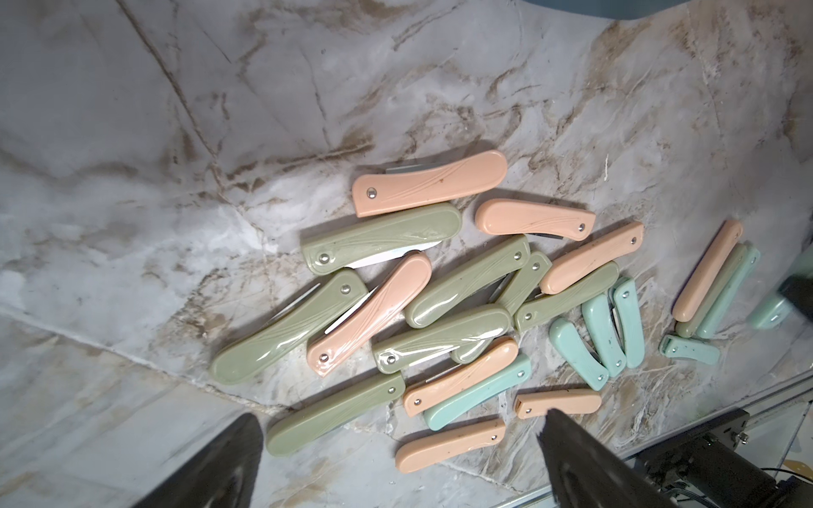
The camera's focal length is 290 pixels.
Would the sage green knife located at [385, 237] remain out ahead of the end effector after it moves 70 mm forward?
Yes.
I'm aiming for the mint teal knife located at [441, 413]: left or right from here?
right
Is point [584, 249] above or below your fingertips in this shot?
Above.
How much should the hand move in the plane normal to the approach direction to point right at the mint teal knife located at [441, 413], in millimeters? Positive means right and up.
(31, -107)
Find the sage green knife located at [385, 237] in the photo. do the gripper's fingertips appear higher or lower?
Lower.
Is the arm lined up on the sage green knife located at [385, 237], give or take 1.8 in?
Yes.
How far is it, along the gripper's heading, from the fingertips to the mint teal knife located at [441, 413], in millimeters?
85
